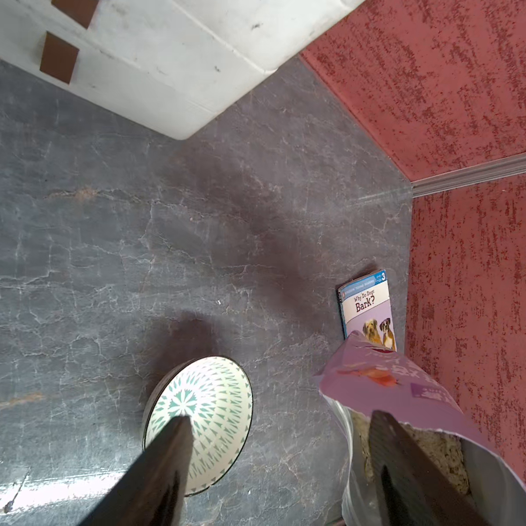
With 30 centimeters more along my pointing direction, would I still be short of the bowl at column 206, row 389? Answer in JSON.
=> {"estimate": false}
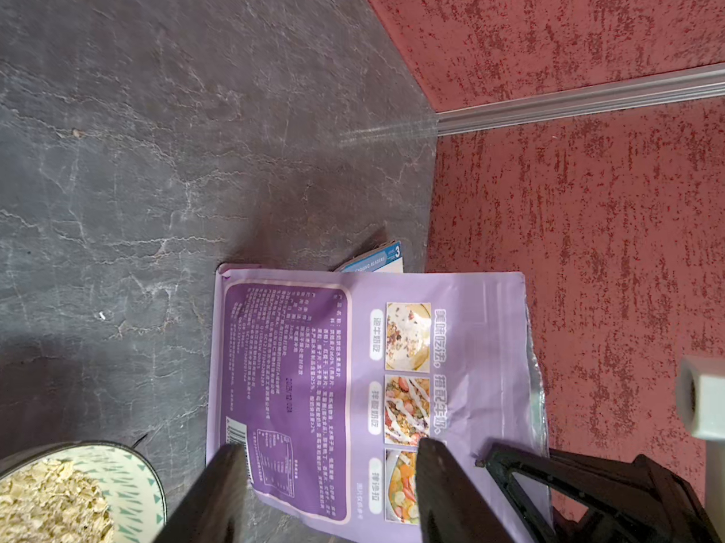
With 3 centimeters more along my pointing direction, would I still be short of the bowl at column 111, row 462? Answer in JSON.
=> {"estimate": true}
